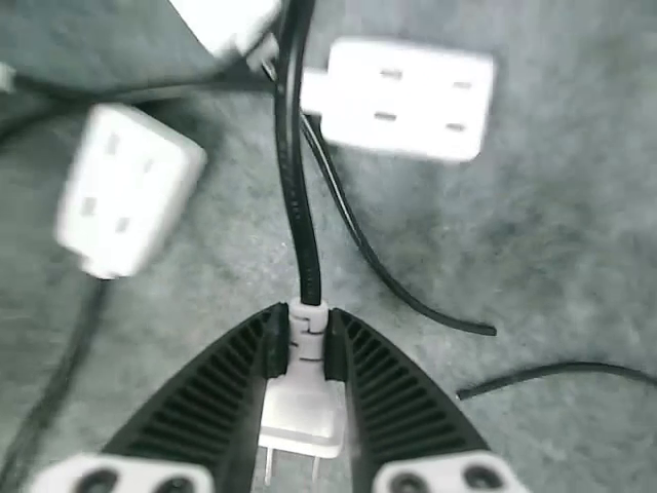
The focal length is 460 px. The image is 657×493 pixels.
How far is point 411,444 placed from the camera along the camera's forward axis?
0.275 ft

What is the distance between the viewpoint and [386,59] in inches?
5.34

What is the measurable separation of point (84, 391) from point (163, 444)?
125 millimetres

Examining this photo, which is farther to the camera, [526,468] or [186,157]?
[526,468]

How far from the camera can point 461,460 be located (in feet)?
0.250

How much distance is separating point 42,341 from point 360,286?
0.406 ft

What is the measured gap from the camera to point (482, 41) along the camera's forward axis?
0.504ft

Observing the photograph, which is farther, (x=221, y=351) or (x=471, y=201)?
(x=471, y=201)

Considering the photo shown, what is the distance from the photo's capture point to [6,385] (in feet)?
0.596

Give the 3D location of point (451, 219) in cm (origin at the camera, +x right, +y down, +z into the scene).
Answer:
(4.0, -1.0, 16.7)

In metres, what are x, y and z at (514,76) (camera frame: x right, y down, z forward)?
(0.059, -0.057, 0.156)

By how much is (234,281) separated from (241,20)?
0.088 metres

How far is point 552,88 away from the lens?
15.7 cm

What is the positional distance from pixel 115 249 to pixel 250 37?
79 mm

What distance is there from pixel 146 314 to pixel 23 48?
100 millimetres

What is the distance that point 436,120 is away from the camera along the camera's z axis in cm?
13.9

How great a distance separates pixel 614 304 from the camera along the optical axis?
173 mm

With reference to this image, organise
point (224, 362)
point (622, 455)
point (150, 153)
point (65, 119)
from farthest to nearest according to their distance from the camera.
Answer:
point (622, 455) > point (65, 119) > point (150, 153) > point (224, 362)

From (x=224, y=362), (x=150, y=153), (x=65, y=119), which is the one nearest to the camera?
(x=224, y=362)

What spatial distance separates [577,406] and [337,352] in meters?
0.118

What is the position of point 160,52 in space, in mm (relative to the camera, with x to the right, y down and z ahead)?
(-60, -65, 155)

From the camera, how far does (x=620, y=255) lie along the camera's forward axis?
0.555ft

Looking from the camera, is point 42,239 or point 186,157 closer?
point 186,157
